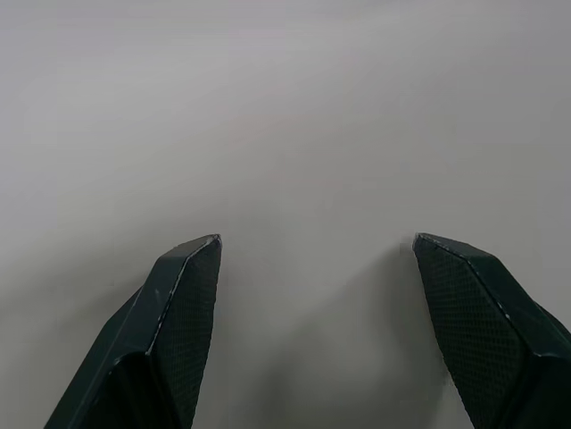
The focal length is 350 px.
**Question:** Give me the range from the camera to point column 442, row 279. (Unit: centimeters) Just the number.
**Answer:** 8.4

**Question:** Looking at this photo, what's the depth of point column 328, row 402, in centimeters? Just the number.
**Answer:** 8.3

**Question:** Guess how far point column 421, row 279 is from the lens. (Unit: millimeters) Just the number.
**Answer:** 98

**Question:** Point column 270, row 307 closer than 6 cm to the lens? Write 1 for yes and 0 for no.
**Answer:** 0

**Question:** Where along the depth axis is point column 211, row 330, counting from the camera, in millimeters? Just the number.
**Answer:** 87

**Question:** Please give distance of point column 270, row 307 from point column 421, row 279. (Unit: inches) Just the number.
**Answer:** 1.7

